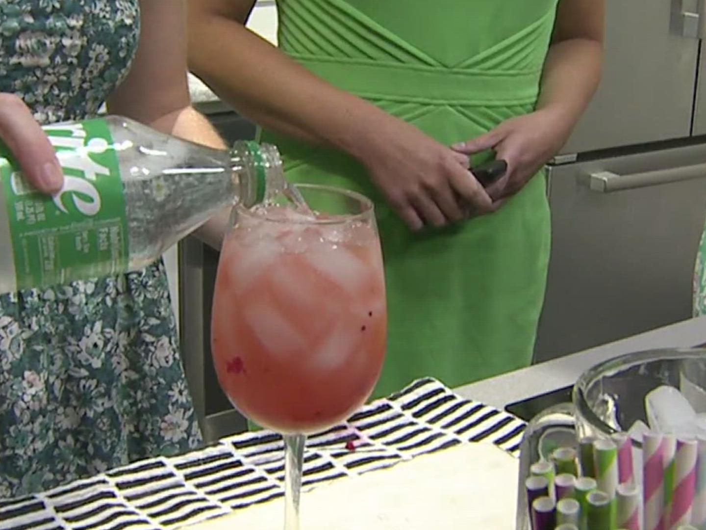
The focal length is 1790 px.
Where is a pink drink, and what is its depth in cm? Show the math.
Pixel: (299, 318)
Opposite edges: (295, 433), (301, 216)
Size in pixels = √((301 − 295)² + (433 − 216)²) = 217 px
True size ≈ 9.7 cm
Distance from the camera = focal length × true size ÷ size in pixels = 1790 × 9.7 ÷ 217 = 80.0 cm
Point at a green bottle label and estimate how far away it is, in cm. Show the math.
Pixel: (69, 212)
Opposite edges: (56, 282), (84, 121)
Size in pixels = √((84 − 56)² + (282 − 121)²) = 163 px
True size ≈ 7.1 cm
Distance from the camera = focal length × true size ÷ size in pixels = 1790 × 7.1 ÷ 163 = 78.0 cm
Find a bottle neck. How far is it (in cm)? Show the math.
Pixel: (256, 172)
Opposite edges: (252, 142), (261, 202)
Size in pixels = √((261 − 252)² + (202 − 142)²) = 61 px
True size ≈ 2.9 cm
Distance from the camera = focal length × true size ÷ size in pixels = 1790 × 2.9 ÷ 61 = 85.1 cm
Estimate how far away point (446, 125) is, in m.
1.256
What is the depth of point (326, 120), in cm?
122.2
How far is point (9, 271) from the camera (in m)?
0.782
